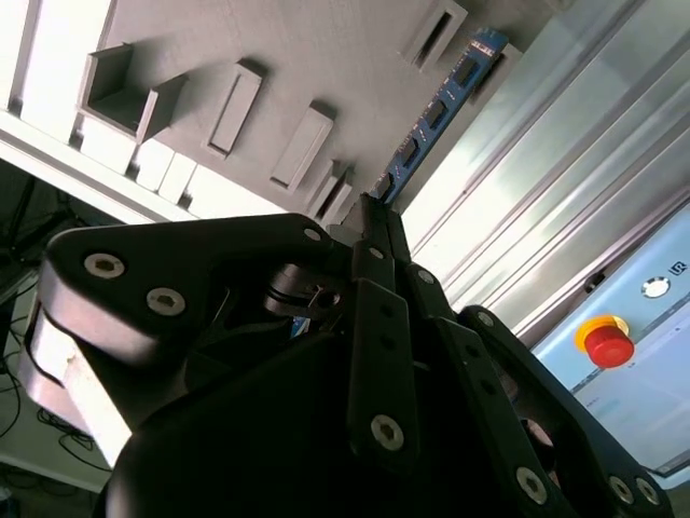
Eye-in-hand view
<question>Report the depth value at point x=298, y=36. Answer in mm.</question>
<answer>around 237 mm</answer>
<question>Do you think point x=623, y=121 or the ram is closer to the camera? (Use 'missing' if it's out of view.)</question>
<answer>the ram</answer>
<question>How much distance separates the camera from point x=397, y=376, in mm?</question>
<answer>around 78 mm</answer>
<question>Estimate the true distance between point x=366, y=155 and the red stop button at x=606, y=343. Answer in mm. (Use 'missing' if it's out of view.)</question>
<answer>around 205 mm</answer>
